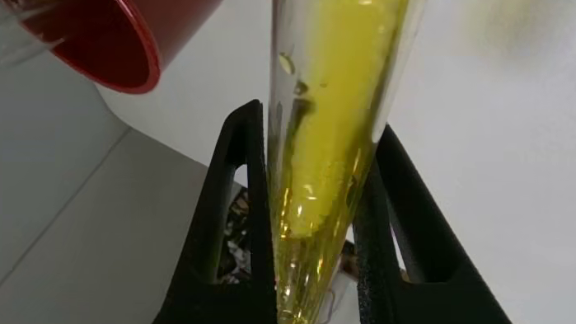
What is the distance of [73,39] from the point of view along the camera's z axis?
20.3 cm

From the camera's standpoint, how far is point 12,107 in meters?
0.420

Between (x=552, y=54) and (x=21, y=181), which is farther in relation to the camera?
(x=21, y=181)

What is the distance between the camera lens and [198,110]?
410 millimetres

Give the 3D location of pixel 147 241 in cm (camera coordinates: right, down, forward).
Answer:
(-18.8, 10.6, 70.6)

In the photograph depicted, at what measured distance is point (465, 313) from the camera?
0.254ft

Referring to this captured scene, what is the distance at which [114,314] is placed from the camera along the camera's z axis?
2.301 feet

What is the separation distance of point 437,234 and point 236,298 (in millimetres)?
36

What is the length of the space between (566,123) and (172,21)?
0.164m

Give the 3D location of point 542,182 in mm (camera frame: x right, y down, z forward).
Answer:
(121, 10, 261)

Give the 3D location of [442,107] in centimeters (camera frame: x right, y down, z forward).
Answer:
(7.3, -2.6, 25.6)

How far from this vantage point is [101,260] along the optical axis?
2.038ft

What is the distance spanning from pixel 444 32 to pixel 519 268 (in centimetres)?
18.8

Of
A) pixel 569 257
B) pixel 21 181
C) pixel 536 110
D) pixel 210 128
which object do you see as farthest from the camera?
pixel 21 181

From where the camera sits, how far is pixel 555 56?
199 millimetres

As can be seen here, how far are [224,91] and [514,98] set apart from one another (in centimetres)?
19.6

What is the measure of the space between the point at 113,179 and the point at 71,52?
396mm

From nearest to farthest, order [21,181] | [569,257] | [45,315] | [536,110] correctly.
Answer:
[536,110], [569,257], [21,181], [45,315]

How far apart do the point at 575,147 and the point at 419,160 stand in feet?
0.286

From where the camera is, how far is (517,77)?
0.216 metres

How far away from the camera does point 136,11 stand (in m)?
0.146

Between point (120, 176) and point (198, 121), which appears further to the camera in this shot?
point (120, 176)

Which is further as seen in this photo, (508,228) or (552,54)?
(508,228)
